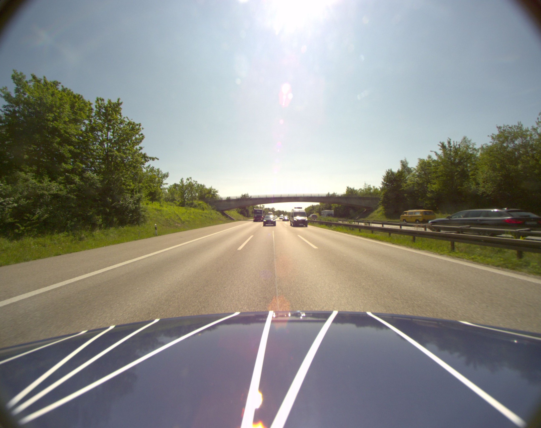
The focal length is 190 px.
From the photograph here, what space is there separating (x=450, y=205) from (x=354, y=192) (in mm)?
39713

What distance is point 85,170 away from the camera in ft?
49.9

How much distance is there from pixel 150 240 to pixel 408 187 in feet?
162

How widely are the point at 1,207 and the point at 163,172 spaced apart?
4936cm

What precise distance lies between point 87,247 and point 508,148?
143ft

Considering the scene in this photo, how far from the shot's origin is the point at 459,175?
35419 mm

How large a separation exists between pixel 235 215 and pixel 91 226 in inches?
2379

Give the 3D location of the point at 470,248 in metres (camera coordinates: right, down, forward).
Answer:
(7.74, 1.26, 7.38)

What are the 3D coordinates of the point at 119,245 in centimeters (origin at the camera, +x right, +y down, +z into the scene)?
(-948, 184, 1182)

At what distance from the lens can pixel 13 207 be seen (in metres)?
9.99

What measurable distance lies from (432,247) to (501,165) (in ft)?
85.5

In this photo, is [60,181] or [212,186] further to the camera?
[212,186]

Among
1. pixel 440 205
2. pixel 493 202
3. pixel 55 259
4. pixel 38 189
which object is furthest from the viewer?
pixel 440 205

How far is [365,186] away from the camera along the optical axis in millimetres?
78775

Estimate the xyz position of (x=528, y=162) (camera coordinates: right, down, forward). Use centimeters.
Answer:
(2706, -569, 2003)

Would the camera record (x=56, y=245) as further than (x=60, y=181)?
No

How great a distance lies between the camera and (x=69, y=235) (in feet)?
41.9

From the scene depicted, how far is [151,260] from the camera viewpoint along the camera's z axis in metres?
7.56

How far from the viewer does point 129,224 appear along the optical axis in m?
18.9

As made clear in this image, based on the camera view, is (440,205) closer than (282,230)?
No

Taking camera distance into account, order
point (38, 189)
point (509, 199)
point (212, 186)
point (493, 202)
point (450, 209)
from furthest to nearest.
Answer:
point (212, 186) → point (450, 209) → point (493, 202) → point (509, 199) → point (38, 189)

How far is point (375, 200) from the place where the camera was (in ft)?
206

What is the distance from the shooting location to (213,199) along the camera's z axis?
63.8 m
